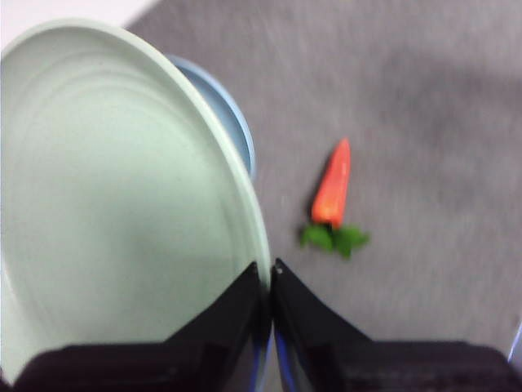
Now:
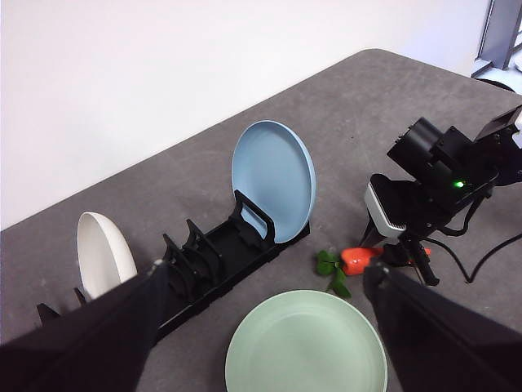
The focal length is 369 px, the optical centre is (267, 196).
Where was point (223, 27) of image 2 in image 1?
out of view
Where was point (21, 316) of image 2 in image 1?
out of view
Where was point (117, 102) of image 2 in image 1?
out of view
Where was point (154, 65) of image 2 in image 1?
out of view
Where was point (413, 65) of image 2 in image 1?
out of view
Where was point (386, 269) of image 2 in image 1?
on the gripper
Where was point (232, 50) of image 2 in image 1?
out of view
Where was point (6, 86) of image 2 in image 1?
out of view
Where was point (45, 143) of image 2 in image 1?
out of view
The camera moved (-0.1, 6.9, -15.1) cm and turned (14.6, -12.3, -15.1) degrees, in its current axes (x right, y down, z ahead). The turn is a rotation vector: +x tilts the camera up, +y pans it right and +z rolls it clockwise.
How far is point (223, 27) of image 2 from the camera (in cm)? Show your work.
In image 1: out of view, so can't triangulate
Depth ~ 83.0 cm
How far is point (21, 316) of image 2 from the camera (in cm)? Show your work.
In image 1: out of view, so can't triangulate
Depth ~ 60.5 cm
